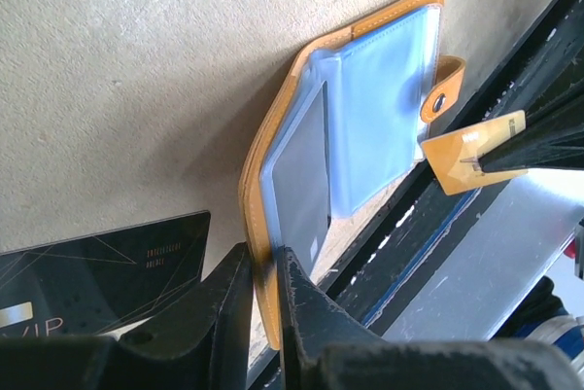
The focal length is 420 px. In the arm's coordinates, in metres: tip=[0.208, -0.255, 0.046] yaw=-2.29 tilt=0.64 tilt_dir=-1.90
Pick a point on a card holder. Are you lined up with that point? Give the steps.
Card holder: at (260, 215)
Spot straight below the gripper: (212, 195)
Offset right in the picture ≈ 0.000 m
Offset up in the picture ≈ 0.016 m (as if seen from straight overhead; perspective puts the point's pixel below the landing spot)
Picture right, in the arm's axes = (cos(yaw), sin(yaw)) = (cos(-2.29), sin(-2.29)) = (-0.659, -0.752)
Picture up, in the arm's axes = (-sin(yaw), cos(yaw)) = (0.752, -0.659)
Move = offset right × picture right + offset up × picture up = 0.000 × (-0.659, -0.752) + 0.016 × (0.752, -0.659) = (0.012, -0.011) m
Target = tip + move = (0.208, -0.255) + (0.012, -0.011) = (0.220, -0.266) m
Distance to move = √(0.012² + (-0.011)²) = 0.016 m
Lined up (within 0.02 m)? 0.016 < 0.02, so yes
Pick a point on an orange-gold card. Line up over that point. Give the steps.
Orange-gold card: at (453, 150)
Spot straight below the gripper: (212, 195)
Offset right in the picture ≈ 0.143 m
Offset up in the picture ≈ -0.017 m (as if seen from straight overhead; perspective puts the point's pixel above the landing spot)
Picture right, in the arm's axes = (cos(yaw), sin(yaw)) = (cos(-2.29), sin(-2.29)) = (-0.659, -0.752)
Picture up, in the arm's axes = (-sin(yaw), cos(yaw)) = (0.752, -0.659)
Move = offset right × picture right + offset up × picture up = 0.143 × (-0.659, -0.752) + (-0.017) × (0.752, -0.659) = (-0.107, -0.096) m
Target = tip + move = (0.208, -0.255) + (-0.107, -0.096) = (0.101, -0.351) m
Distance to move = √((-0.107)² + (-0.096)²) = 0.144 m
Already lined up (within 0.02 m)? 0.144 ≥ 0.02, so no
